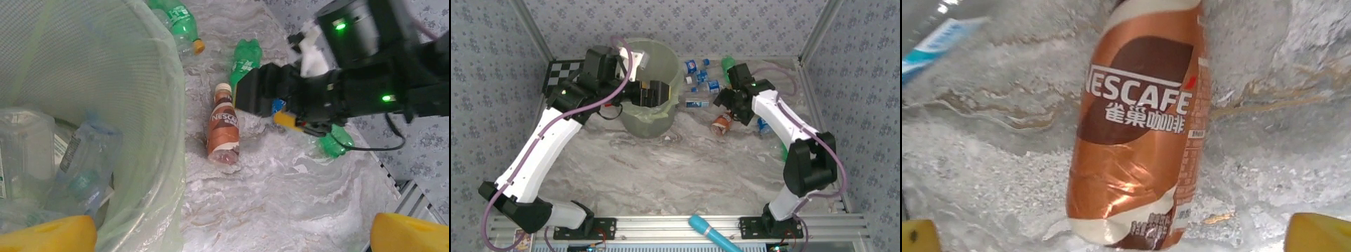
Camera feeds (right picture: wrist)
the brown bottle seen at [1139, 118] range from camera: 16 centimetres
the brown bottle seen at [1139, 118] left or right of hand: right
